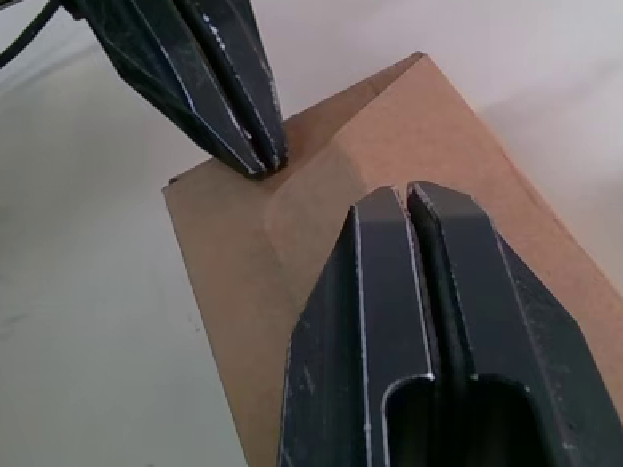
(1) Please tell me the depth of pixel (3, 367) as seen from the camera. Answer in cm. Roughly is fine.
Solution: 21
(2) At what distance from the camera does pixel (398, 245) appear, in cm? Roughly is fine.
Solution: 7
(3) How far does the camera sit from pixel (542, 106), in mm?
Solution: 196
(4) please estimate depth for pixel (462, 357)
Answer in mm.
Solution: 62
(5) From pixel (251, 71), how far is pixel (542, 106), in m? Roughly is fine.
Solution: 0.11
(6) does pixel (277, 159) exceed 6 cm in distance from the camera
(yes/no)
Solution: Yes
